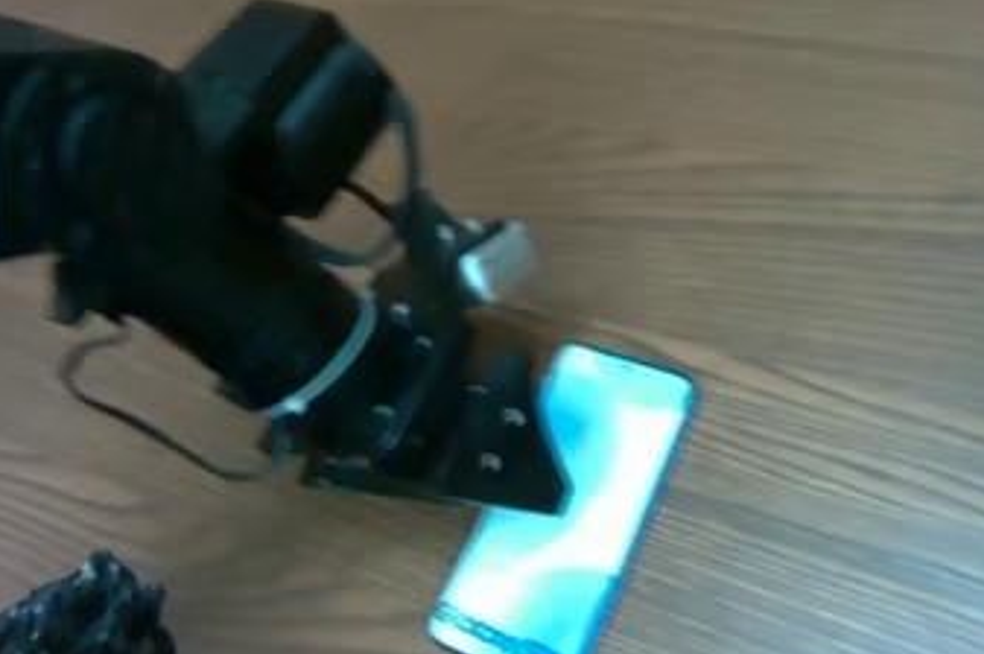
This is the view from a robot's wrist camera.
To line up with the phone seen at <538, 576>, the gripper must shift left.
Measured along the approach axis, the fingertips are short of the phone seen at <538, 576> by 26.3 centimeters.
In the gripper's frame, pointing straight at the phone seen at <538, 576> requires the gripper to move down.
